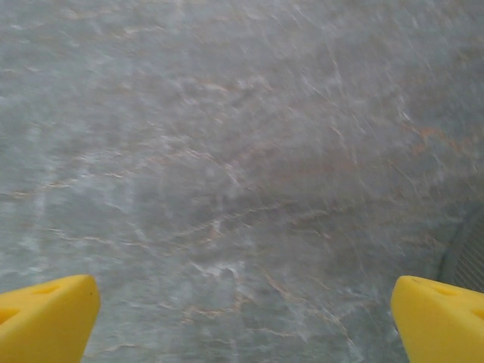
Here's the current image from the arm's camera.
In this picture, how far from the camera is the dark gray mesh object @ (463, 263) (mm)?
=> Approximately 176mm
